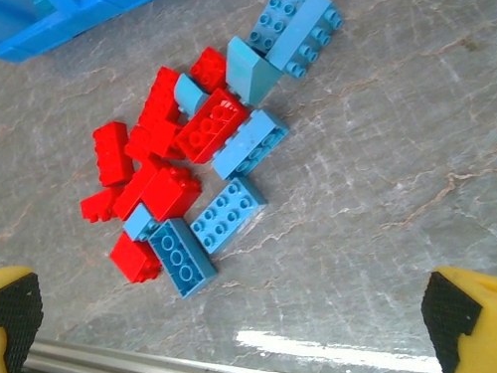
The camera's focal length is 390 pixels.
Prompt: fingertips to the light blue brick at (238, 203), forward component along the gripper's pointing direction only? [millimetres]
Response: Still 194 millimetres.

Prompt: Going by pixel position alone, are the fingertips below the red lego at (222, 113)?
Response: Yes.

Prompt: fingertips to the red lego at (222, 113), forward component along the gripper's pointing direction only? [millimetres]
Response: Still 251 millimetres.

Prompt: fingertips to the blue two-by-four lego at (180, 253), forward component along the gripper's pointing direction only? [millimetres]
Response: Still 195 millimetres.

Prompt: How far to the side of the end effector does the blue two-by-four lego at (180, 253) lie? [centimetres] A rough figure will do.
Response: 4 centimetres to the left.

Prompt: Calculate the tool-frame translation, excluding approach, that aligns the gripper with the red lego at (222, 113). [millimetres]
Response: The alignment correction needed for the red lego at (222, 113) in the gripper's own frame is 7 millimetres to the left and 59 millimetres down.

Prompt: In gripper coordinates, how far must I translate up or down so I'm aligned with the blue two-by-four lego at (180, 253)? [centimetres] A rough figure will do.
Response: It's 17 centimetres down.

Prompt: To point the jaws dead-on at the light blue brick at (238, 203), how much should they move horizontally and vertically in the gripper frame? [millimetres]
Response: Move the gripper 6 millimetres to the right and 115 millimetres down.

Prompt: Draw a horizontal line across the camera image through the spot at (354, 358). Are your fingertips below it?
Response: No.

